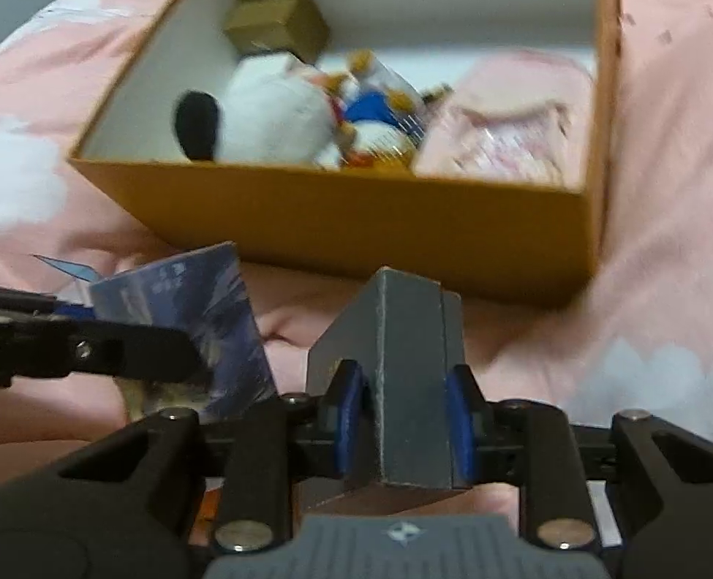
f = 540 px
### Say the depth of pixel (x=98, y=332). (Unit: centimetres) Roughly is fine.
Approximately 16 cm

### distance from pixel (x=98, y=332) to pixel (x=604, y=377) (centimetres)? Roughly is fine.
Approximately 18 cm

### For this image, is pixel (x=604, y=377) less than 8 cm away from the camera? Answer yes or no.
No

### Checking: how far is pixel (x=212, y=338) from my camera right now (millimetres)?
Approximately 196 mm

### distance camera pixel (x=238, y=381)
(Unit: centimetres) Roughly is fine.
Approximately 20 cm

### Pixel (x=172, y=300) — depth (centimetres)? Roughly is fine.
Approximately 19 cm

